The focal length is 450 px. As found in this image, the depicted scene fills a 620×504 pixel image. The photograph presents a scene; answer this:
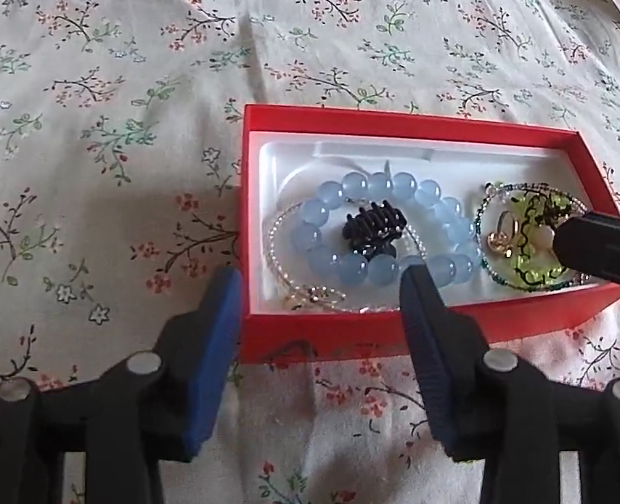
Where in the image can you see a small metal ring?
[313,299]

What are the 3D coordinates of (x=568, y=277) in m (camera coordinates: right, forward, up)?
(0.113, 0.175, -0.016)

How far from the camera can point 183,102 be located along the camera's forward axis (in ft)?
0.80

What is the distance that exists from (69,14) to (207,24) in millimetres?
121

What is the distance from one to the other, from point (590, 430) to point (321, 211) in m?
0.12

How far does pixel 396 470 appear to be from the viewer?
0.16m

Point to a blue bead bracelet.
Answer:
[338, 192]

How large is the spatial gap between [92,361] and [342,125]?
148 mm

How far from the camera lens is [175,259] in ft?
0.66

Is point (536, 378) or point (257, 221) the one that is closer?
point (536, 378)

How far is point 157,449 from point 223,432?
0.339 feet

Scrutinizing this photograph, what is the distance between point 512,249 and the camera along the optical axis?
18.4cm

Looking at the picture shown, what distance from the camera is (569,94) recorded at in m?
0.32

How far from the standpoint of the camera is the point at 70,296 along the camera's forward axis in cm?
17.9

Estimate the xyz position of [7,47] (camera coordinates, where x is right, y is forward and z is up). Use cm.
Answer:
(-24.4, 26.9, 14.9)

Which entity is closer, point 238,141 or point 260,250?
point 260,250

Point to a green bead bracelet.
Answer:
[527,279]

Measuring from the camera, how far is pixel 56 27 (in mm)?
283

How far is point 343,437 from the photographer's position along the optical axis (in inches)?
6.66

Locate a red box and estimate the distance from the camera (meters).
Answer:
(411,127), 0.193 meters

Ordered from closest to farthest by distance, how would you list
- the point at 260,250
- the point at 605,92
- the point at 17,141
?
the point at 260,250
the point at 17,141
the point at 605,92
